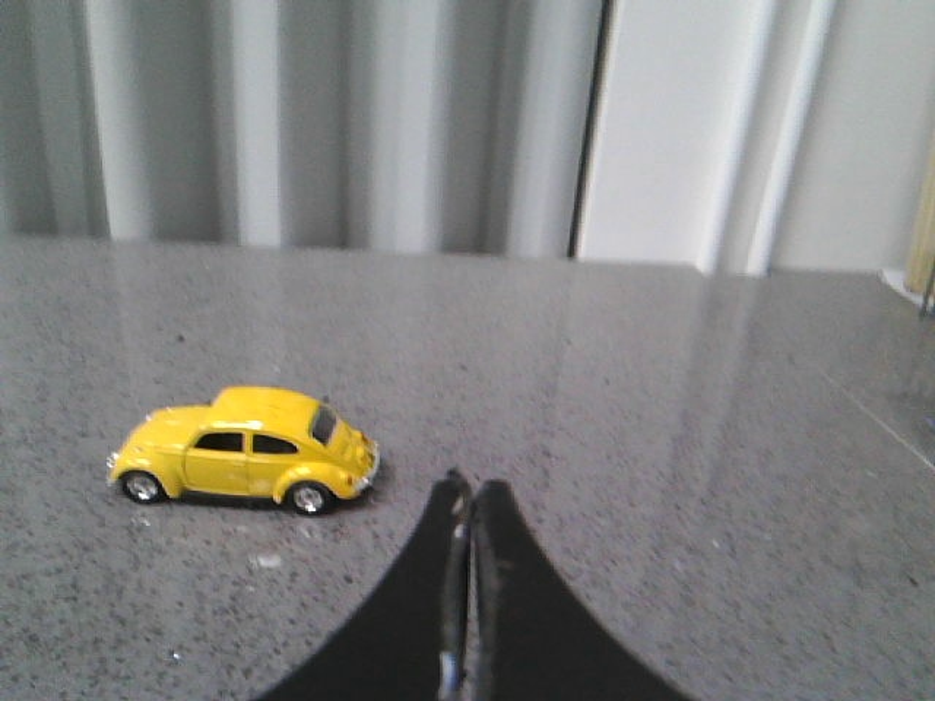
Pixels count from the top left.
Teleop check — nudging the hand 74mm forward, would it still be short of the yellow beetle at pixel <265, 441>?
Yep.
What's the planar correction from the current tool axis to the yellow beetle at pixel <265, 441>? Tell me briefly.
It's 84mm to the left and 75mm down.
